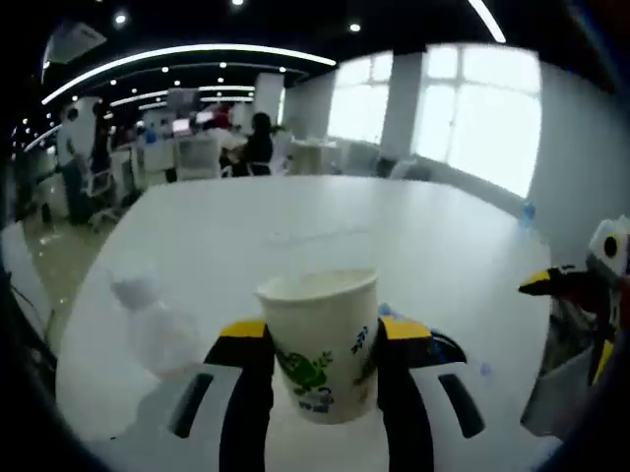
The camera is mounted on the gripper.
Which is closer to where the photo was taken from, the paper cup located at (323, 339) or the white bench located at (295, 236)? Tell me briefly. Should be the paper cup.
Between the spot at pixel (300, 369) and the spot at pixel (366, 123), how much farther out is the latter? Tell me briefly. My estimate is 324.8 cm.
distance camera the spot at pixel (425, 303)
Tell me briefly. About 33.0 cm from the camera.
